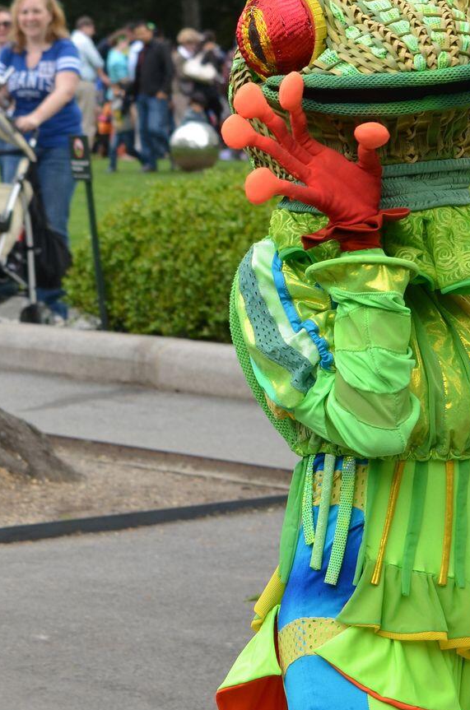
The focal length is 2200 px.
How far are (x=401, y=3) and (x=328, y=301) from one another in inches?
18.9

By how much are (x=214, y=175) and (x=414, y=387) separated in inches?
451

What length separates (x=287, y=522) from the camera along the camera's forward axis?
11.3 ft

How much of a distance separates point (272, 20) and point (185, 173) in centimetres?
2318

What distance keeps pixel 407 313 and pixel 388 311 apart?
0.04 metres

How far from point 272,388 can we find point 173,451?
7.39 meters

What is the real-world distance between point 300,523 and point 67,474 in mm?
6376

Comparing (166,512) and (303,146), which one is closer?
(303,146)

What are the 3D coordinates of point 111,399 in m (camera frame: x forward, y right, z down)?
(12.31, -0.69, 0.25)

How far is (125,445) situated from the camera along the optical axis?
1065 centimetres

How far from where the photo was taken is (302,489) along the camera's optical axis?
3382 millimetres

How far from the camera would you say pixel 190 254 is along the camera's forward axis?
13164 millimetres

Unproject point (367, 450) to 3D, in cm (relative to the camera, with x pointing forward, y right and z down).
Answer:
(315, 19, 14)

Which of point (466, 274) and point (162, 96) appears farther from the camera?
point (162, 96)

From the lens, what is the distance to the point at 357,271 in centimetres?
319

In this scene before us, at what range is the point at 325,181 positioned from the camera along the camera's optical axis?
3.19 m

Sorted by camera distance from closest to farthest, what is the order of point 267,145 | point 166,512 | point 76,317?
point 267,145
point 166,512
point 76,317

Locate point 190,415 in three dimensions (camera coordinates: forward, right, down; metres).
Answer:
(11.75, -0.24, 0.32)

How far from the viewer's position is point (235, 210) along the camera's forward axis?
13.4 metres

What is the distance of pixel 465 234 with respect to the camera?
11.0 feet

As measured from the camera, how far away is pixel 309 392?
10.5 feet

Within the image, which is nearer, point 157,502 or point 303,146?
point 303,146

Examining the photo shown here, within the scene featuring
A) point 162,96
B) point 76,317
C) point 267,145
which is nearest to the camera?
point 267,145
